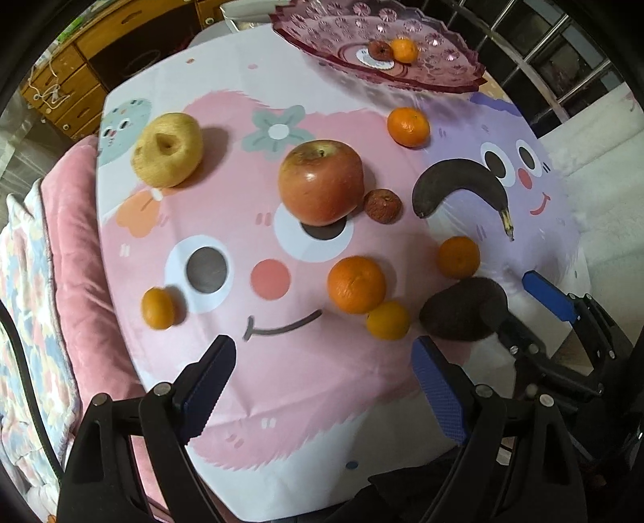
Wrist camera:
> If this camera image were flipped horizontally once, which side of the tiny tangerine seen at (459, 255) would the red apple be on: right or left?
Right.
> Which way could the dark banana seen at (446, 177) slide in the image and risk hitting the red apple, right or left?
Left.
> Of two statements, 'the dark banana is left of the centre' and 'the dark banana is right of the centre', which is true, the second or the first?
The second.
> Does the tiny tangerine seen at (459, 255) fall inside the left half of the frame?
No.
